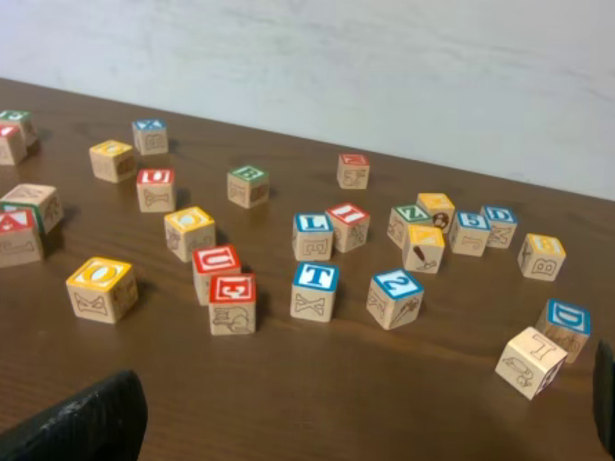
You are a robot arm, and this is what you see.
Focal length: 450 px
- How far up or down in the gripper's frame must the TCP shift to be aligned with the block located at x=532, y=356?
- down: 4.4 inches
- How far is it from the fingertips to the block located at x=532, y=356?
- 8.8 inches
